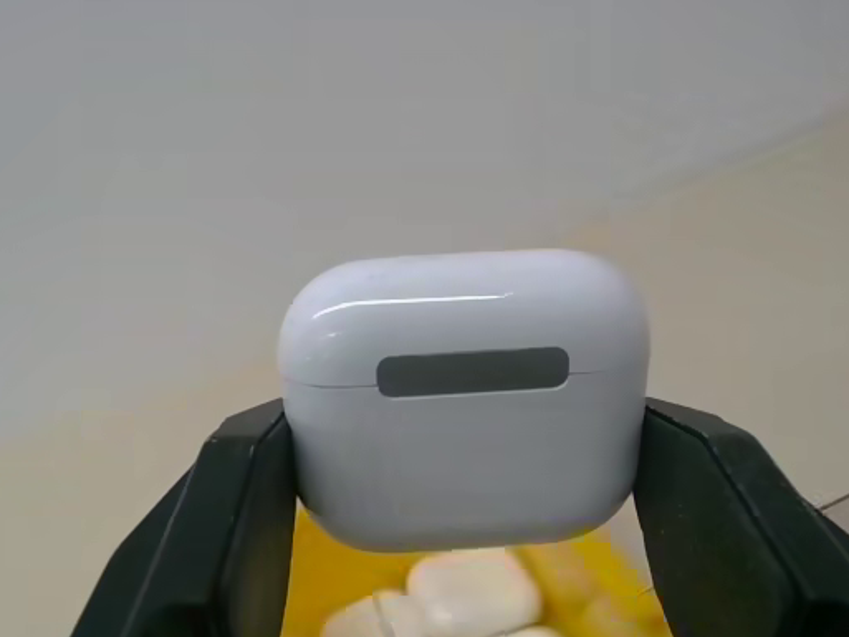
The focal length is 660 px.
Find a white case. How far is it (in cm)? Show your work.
Position in the image: (467, 387)
Edges: (287, 411), (644, 390)
Apparent span = √((644 − 287)² + (411 − 390)²) = 358 px
Physical span ≈ 4.7 cm
Distance from the camera = focal length × physical span ÷ apparent span = 660 × 4.7 ÷ 358 = 8.7 cm
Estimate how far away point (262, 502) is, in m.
0.077
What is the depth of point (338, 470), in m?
0.085
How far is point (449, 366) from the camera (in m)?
0.080
